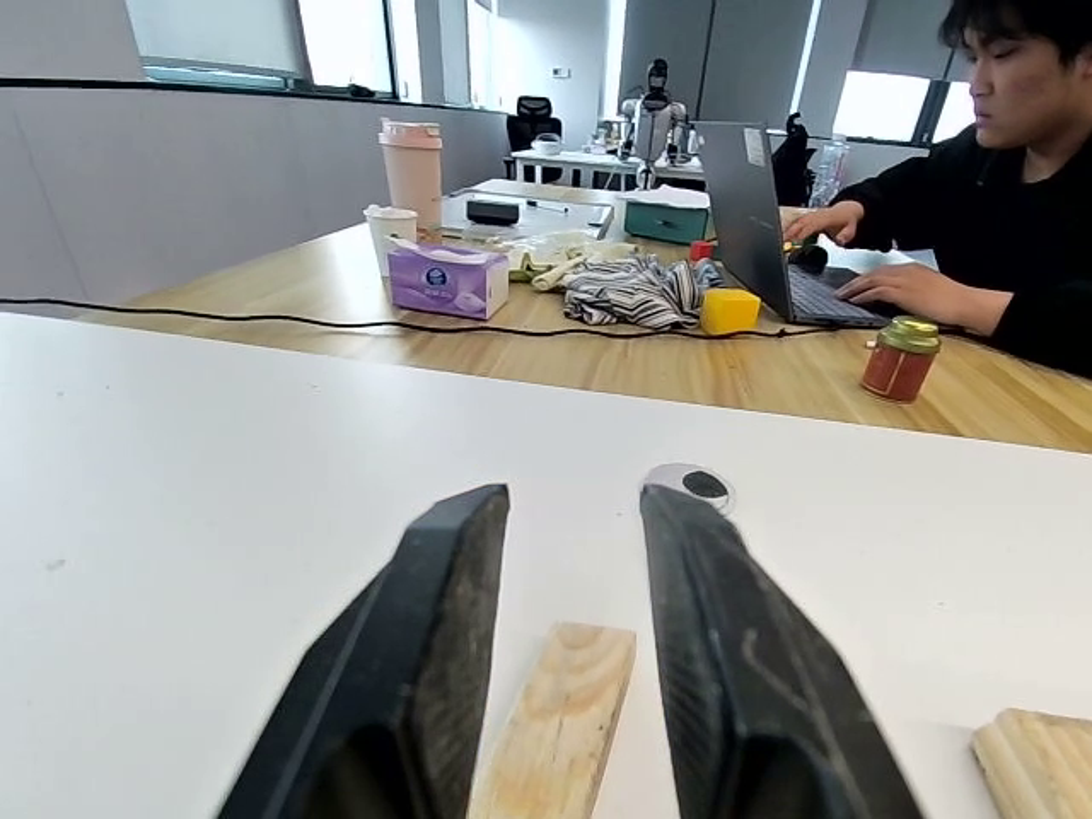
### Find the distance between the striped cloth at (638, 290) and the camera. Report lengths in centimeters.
60.8 centimeters.

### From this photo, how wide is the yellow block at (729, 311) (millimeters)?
63 millimeters.

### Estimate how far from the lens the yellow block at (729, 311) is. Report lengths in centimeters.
59.1 centimeters.

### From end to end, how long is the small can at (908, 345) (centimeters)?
7.5 centimeters.

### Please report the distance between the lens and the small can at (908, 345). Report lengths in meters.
0.463 meters.

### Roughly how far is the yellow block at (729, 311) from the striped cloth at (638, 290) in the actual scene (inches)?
4.2 inches.

